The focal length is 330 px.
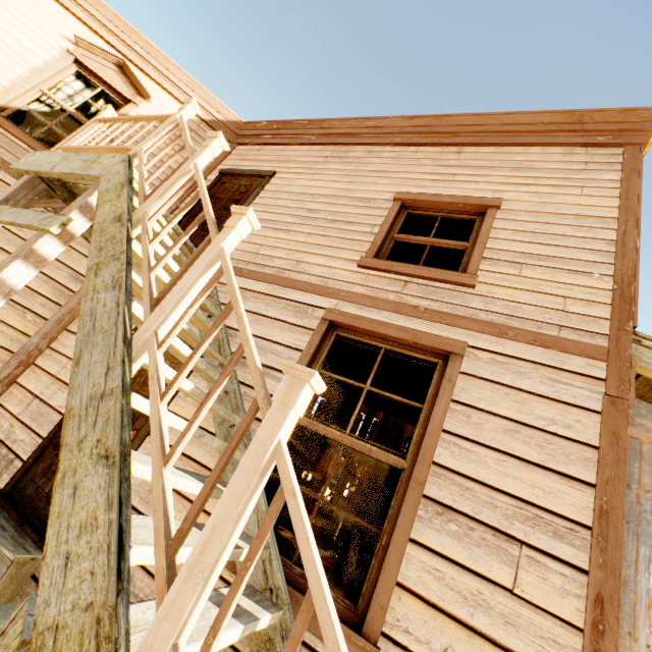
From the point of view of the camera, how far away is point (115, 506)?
3.91ft

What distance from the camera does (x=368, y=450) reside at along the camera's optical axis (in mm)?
2715

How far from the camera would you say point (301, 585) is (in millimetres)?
2297

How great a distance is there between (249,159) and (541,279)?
520 cm

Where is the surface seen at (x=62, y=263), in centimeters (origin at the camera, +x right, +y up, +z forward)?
(-388, 92, 480)

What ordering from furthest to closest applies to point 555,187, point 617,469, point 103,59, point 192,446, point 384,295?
1. point 103,59
2. point 555,187
3. point 384,295
4. point 192,446
5. point 617,469

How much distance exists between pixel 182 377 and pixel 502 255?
3.28m

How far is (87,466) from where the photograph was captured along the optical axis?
132 centimetres

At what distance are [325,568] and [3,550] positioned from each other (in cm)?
277

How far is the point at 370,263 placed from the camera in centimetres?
372

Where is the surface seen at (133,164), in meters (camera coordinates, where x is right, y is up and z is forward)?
(-1.95, 1.64, 3.31)

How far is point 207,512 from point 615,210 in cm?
487

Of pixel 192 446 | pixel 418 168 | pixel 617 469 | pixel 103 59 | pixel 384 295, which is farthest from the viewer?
pixel 103 59

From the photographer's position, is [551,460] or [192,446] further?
[192,446]

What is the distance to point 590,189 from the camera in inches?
142

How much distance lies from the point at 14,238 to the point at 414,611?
6.35 metres

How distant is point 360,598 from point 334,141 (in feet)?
19.5

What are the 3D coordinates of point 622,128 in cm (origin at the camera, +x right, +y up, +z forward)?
(352, 233, 386)

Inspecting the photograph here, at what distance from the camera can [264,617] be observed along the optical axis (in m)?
1.82

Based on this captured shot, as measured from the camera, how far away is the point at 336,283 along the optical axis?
12.3 feet

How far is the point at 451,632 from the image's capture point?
1956 mm

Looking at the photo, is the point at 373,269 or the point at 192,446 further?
the point at 373,269

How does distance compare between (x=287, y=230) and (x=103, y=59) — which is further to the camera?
(x=103, y=59)
